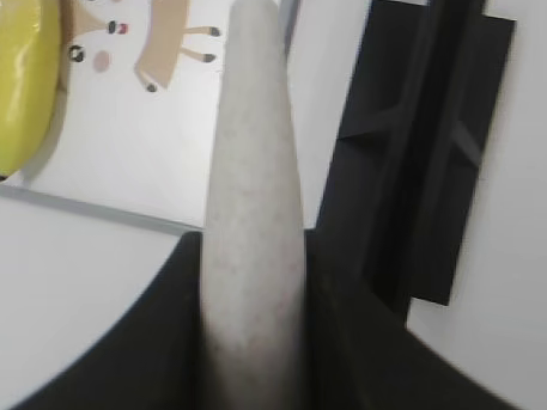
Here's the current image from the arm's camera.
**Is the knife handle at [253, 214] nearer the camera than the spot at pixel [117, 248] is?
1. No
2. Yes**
2.

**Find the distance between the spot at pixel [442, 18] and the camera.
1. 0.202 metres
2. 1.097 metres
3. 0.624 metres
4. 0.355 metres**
1.

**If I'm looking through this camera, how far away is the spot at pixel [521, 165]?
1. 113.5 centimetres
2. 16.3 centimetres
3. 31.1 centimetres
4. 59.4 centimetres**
3.

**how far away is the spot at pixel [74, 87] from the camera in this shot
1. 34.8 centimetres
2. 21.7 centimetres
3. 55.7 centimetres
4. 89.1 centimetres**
1.

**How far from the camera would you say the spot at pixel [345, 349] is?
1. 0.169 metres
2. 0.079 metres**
2.

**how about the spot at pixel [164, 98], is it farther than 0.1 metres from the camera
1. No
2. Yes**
2.

